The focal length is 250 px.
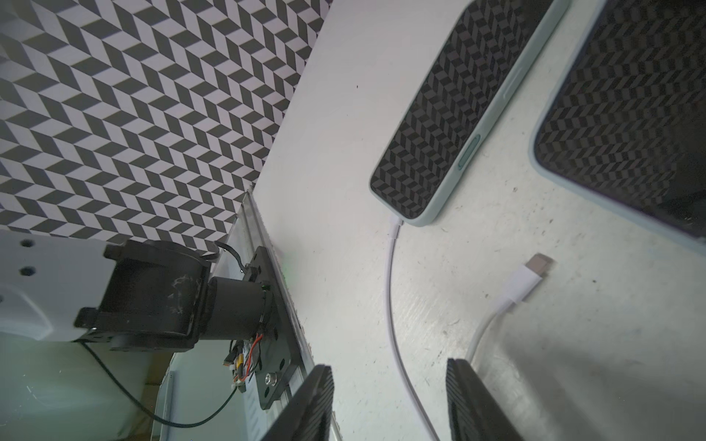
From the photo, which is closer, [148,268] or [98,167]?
[148,268]

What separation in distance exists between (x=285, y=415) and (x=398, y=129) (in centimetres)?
15.2

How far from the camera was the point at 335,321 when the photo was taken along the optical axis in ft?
0.673

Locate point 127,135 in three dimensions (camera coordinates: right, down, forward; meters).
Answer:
(-0.362, -0.131, 0.379)

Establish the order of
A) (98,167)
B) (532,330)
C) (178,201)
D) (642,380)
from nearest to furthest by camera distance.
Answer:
(642,380)
(532,330)
(98,167)
(178,201)

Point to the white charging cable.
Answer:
[534, 273]

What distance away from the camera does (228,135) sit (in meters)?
0.437

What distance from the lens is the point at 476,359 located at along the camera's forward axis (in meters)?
0.123

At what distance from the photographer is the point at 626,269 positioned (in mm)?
93

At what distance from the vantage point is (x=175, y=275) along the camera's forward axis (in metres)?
0.203

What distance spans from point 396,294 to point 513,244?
7.7cm

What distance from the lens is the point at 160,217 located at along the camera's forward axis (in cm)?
45.7

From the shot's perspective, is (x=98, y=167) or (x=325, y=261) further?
(x=98, y=167)

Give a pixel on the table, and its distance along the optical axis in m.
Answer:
(343, 115), 0.280 m

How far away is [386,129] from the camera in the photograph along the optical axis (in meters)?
0.217

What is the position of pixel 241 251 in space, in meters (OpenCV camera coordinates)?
(-0.205, 0.040, 0.420)

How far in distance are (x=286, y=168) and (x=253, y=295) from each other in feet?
0.604

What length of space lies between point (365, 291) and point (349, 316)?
0.078ft

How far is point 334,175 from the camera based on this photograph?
26.3 centimetres
